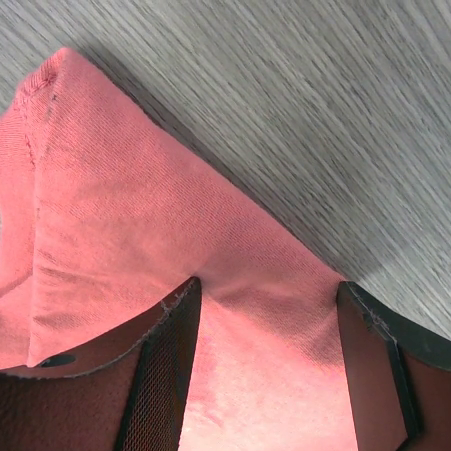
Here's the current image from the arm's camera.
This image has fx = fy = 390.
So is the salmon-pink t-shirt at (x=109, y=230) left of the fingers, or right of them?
left

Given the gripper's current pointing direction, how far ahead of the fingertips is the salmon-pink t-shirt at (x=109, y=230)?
0.4 in

